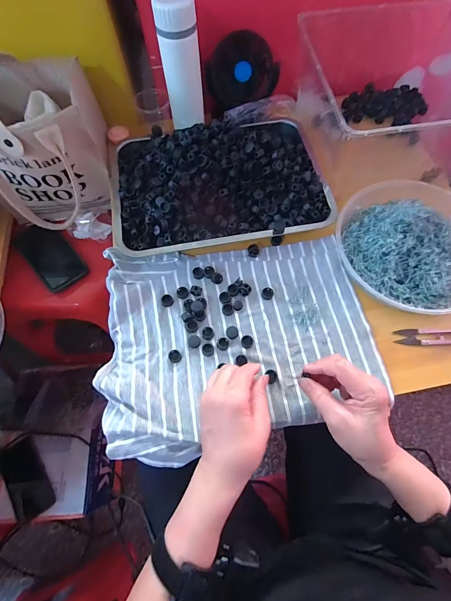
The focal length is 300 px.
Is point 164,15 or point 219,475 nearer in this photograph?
point 219,475

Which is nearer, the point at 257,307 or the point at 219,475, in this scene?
the point at 219,475

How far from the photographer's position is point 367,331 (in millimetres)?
423

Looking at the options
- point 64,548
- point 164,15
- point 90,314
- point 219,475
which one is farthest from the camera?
point 64,548

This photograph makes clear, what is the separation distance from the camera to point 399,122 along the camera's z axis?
1.923 feet

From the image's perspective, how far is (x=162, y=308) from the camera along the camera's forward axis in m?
0.446

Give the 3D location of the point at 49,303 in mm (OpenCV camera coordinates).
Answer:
(-323, 6, 550)

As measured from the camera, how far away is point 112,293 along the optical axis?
0.447m

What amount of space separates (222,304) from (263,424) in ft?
0.601

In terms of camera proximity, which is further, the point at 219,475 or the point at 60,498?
the point at 60,498

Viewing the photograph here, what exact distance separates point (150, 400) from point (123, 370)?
0.189 ft

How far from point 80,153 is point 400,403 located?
39.16 inches

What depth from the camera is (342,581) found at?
275 mm

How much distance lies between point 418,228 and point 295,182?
0.615 feet

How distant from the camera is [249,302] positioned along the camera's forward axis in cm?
44.8

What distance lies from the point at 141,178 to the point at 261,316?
0.941ft

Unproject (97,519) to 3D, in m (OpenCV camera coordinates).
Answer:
(-0.325, 0.558, 0.764)

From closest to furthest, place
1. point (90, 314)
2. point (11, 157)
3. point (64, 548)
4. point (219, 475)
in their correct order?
point (219, 475)
point (11, 157)
point (90, 314)
point (64, 548)

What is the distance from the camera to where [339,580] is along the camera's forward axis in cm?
27.6

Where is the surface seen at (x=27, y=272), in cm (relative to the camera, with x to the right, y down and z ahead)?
(-36.5, -5.2, 55.3)

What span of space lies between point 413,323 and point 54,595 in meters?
0.960

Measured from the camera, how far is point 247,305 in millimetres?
446

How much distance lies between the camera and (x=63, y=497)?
2.109 feet
